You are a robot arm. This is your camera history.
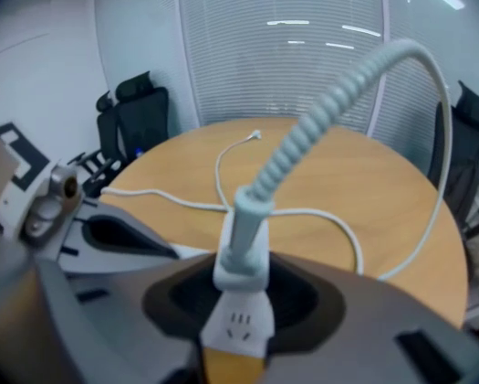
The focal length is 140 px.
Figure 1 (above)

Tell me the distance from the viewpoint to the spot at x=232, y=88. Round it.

67 centimetres

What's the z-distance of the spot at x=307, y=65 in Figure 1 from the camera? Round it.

47 centimetres

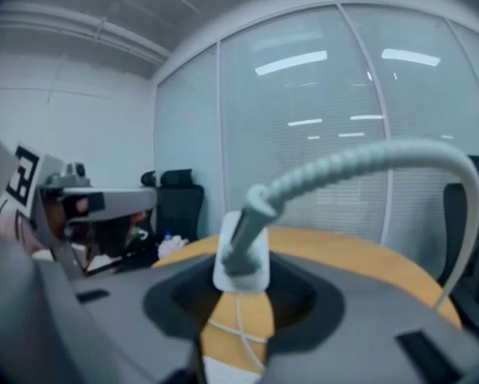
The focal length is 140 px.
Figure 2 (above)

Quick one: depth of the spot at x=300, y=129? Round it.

73 centimetres

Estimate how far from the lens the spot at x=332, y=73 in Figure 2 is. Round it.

55 centimetres

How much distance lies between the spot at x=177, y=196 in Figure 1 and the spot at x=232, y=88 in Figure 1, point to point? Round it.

73 centimetres

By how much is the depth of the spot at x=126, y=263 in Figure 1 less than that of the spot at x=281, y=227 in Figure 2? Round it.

78 centimetres

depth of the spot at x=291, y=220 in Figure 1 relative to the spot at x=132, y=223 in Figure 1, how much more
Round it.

8 centimetres

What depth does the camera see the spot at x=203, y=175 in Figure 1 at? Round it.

30 centimetres

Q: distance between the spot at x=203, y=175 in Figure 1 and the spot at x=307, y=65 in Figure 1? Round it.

72 centimetres

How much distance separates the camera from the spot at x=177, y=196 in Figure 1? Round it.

26 centimetres

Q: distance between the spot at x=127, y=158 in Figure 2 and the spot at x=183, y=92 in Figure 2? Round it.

105 centimetres

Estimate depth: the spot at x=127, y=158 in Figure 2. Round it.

143 centimetres

